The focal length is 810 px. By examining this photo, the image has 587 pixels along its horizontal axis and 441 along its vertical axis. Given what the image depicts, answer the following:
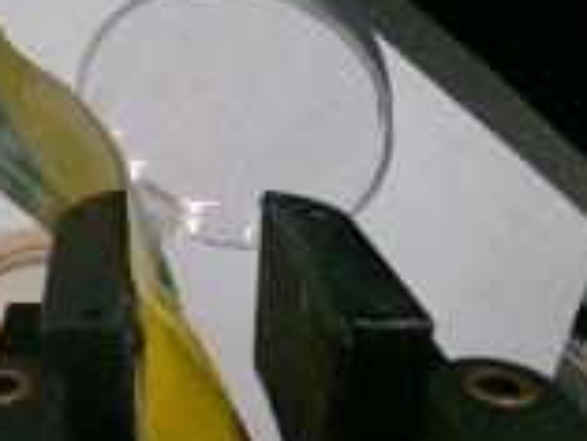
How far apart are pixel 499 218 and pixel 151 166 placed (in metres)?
0.29

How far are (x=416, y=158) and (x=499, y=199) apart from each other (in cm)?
5.5

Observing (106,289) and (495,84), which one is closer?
(106,289)

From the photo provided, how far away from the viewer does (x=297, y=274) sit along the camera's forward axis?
0.315ft

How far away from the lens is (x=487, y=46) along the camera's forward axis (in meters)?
1.21

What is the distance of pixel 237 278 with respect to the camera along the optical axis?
36.7 centimetres

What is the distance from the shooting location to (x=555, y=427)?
0.246 ft

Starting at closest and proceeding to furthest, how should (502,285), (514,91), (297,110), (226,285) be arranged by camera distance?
(297,110), (226,285), (502,285), (514,91)

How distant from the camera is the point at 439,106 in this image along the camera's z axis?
48.7cm

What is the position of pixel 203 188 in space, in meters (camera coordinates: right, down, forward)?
(-0.025, -0.009, 0.222)

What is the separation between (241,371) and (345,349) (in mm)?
273

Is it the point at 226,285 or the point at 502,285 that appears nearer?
the point at 226,285

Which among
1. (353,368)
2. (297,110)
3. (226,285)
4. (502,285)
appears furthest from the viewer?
(502,285)

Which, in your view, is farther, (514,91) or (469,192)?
(514,91)

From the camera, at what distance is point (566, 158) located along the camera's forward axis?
149.5 cm

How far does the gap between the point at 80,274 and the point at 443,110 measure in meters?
0.42

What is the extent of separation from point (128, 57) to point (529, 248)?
326 mm

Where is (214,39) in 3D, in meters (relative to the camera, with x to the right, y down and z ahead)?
(-0.019, -0.043, 0.194)

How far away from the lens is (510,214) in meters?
0.48

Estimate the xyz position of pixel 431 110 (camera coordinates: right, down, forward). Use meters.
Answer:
(0.074, -0.061, 0.483)

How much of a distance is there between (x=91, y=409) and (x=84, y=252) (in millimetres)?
22

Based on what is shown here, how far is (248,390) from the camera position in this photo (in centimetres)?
34.6

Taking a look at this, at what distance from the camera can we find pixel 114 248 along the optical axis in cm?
9.4
